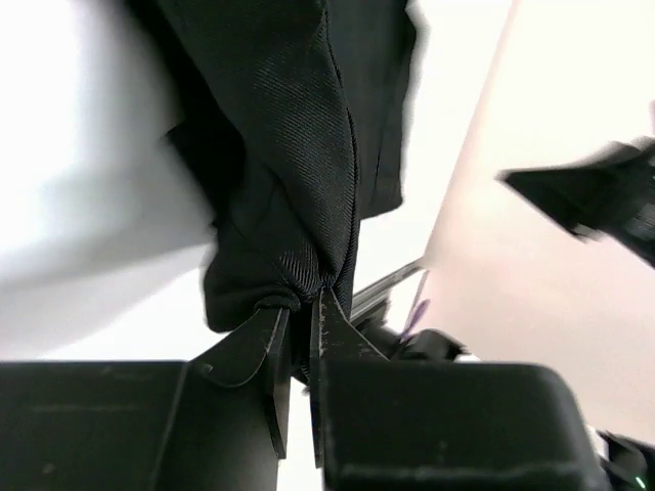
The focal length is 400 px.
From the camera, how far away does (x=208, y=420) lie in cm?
4.7

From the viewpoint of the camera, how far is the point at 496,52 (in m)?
0.710

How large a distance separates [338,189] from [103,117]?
0.370 ft

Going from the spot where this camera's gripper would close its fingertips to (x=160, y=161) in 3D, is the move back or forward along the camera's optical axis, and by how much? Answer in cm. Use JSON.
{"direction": "forward", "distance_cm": 6.2}

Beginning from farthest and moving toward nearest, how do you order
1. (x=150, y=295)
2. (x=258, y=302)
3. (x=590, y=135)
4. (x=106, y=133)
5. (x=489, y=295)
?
1. (x=489, y=295)
2. (x=590, y=135)
3. (x=150, y=295)
4. (x=106, y=133)
5. (x=258, y=302)

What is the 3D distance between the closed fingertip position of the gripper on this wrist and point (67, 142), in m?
0.121

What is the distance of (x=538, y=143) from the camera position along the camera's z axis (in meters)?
0.701

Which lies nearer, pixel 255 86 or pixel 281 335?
pixel 281 335

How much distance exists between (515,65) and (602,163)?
1.338 feet

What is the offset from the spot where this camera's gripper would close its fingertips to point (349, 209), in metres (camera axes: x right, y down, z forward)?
(0.017, -0.032, 0.007)

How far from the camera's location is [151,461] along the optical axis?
1.28 inches

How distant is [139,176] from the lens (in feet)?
0.669

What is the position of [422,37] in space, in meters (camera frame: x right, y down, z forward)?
(0.108, -0.224, 0.420)

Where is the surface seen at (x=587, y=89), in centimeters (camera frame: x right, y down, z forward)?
(44.1, -26.3, 65.2)

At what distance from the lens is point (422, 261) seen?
841mm

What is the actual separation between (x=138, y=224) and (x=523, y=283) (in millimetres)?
725

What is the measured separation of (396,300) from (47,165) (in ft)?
2.118

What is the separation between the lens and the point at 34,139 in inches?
6.22

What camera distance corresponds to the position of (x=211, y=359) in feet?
0.261

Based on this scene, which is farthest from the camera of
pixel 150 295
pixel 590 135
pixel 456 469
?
pixel 590 135

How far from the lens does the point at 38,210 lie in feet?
0.553

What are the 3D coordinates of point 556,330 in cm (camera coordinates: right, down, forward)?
(43.7, 15.1, 73.6)

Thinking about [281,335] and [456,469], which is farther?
[281,335]

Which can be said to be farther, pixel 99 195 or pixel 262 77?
pixel 99 195

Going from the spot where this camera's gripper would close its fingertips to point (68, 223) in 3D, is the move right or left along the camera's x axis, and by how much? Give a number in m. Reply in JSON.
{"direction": "left", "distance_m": 0.109}

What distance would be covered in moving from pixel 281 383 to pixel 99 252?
15.1 cm

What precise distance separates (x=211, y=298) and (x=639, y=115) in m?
0.756
